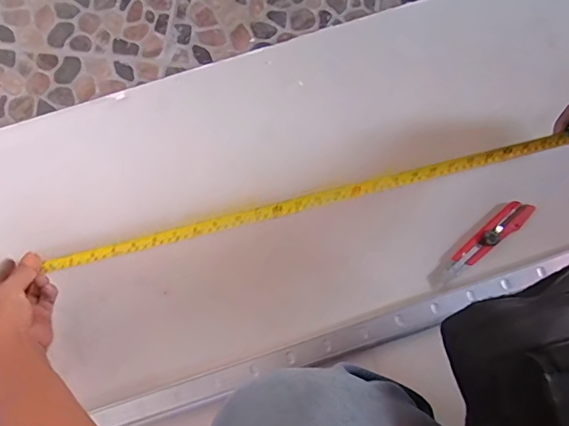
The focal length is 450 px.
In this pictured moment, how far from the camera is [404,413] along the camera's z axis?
0.757 ft

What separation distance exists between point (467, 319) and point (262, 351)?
0.409 metres

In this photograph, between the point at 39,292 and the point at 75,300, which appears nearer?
the point at 39,292

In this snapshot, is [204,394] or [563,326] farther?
[204,394]

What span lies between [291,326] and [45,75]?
1.780 feet

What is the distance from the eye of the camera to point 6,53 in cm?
69.7

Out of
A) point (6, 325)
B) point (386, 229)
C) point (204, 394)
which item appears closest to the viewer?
point (6, 325)

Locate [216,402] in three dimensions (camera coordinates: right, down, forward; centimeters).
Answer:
(-8.9, 24.6, 57.8)

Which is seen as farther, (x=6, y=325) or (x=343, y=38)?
(x=343, y=38)

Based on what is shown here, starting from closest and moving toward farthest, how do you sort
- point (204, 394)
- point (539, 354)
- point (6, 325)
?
point (539, 354) < point (6, 325) < point (204, 394)

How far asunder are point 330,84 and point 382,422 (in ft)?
1.804

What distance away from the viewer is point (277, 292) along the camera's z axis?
608 mm

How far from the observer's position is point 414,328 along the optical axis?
0.601 meters

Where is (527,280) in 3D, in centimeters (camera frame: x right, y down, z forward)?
(32.5, 9.1, 62.1)

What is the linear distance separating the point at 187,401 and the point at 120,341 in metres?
0.125

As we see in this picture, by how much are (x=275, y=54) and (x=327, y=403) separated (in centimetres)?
57.4

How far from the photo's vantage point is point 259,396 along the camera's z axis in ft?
0.761

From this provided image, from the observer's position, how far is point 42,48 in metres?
0.701

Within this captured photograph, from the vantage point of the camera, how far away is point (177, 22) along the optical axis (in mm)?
716

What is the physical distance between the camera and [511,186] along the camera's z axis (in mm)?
643

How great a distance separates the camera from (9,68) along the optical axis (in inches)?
27.28

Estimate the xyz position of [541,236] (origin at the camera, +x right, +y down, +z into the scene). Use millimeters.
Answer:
(367, 34, 663)

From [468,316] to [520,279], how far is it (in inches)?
17.90
